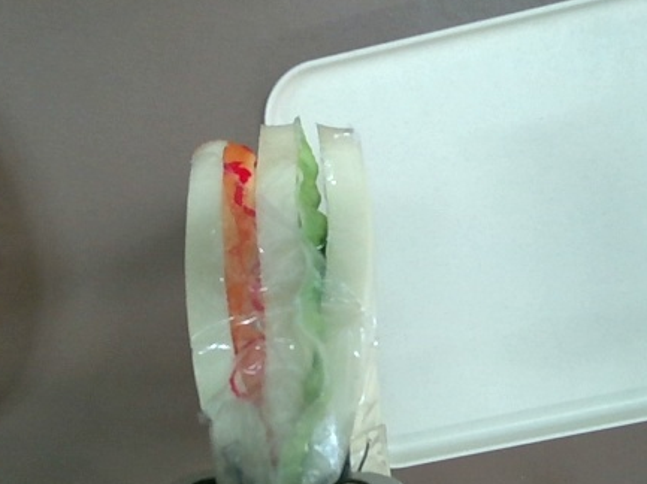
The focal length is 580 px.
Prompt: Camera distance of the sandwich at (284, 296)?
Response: approx. 0.138 metres

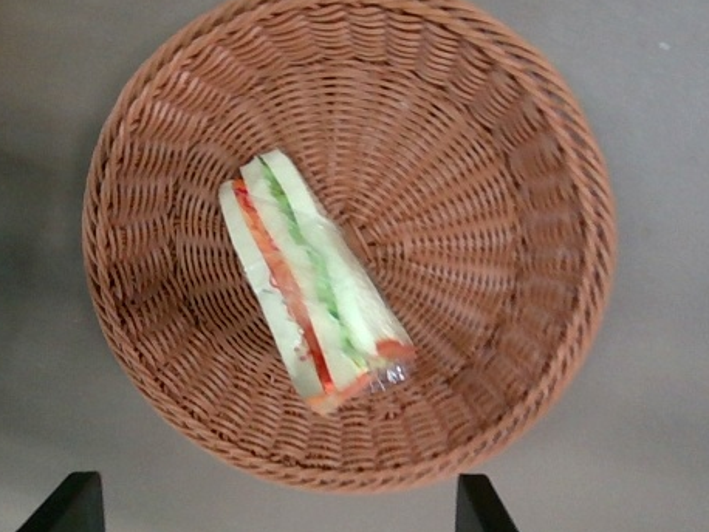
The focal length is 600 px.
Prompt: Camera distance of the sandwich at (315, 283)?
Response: approx. 0.295 metres

